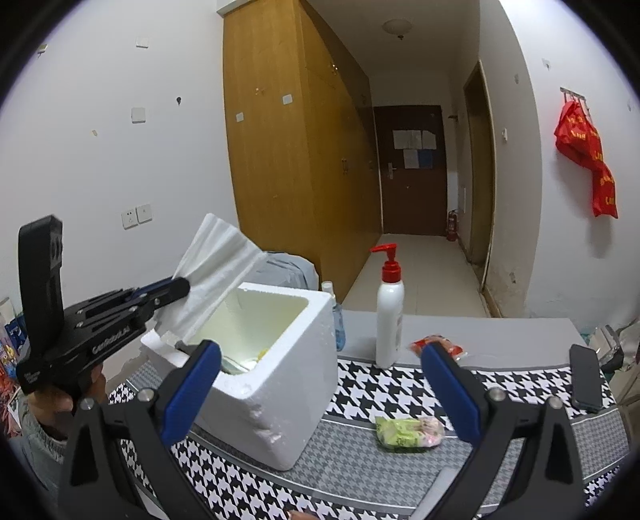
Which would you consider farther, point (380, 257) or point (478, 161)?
point (380, 257)

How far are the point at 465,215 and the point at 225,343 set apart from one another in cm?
314.6

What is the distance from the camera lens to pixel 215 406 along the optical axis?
0.19 metres

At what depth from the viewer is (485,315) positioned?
158.1cm

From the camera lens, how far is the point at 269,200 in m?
1.49

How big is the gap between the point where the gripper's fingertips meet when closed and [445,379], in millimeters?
68

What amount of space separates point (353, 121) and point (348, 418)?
8.305 ft

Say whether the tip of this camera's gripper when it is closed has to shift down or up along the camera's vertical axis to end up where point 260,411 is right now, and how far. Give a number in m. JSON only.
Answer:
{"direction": "down", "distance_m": 0.074}

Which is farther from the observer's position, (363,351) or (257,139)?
(257,139)

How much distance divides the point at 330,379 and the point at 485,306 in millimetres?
1944

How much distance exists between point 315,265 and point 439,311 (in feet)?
3.45

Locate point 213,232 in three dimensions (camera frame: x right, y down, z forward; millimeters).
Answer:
(-100, -38, 213)

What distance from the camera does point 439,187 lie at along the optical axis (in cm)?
324.0

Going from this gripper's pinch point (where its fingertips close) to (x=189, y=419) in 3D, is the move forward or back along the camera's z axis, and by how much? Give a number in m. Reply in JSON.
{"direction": "back", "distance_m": 0.061}

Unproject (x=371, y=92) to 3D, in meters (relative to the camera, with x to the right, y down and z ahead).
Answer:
(0.789, -2.774, 2.984)

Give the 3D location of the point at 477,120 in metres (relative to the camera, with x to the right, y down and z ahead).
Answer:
(1.610, -1.562, 1.778)

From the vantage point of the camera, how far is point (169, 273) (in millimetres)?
1138

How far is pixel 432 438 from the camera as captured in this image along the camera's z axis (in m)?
0.22

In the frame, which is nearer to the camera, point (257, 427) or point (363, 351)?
point (257, 427)

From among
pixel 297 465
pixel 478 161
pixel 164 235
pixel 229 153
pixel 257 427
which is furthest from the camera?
pixel 478 161

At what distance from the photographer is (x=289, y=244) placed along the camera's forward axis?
5.159 ft

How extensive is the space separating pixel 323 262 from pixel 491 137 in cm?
170.4

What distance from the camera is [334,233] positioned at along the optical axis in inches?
69.72

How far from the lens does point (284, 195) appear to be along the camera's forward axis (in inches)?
56.58

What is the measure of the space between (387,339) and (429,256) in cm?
277.6

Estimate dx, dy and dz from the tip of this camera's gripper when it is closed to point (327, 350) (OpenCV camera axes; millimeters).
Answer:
(7, 60, 161)

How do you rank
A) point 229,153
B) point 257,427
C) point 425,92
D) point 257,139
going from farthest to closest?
point 425,92
point 229,153
point 257,139
point 257,427
